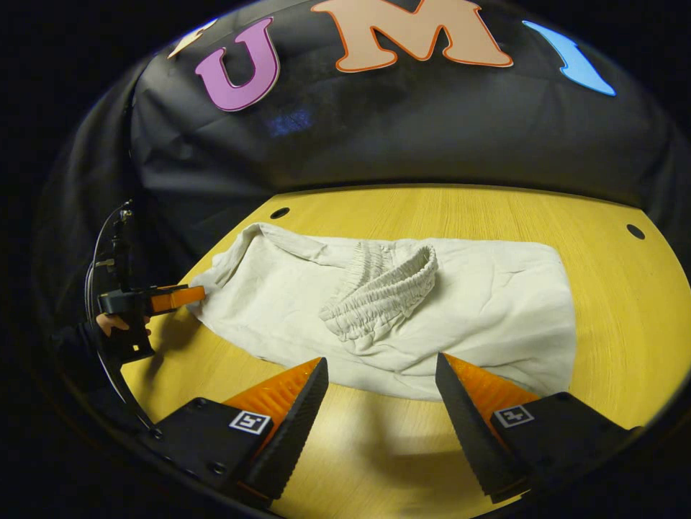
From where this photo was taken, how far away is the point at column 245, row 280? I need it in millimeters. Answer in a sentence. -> Looking through the camera, the point at column 245, row 280 is about 400 millimetres away.
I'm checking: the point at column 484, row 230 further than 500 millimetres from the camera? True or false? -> false
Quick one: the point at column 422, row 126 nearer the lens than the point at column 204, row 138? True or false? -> true
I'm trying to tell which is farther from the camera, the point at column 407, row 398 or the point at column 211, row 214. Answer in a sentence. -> Of the pair the point at column 407, row 398 and the point at column 211, row 214, the one farther out is the point at column 211, row 214.
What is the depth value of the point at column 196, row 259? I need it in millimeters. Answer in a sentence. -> The distance between the lens and the point at column 196, row 259 is 859 millimetres.
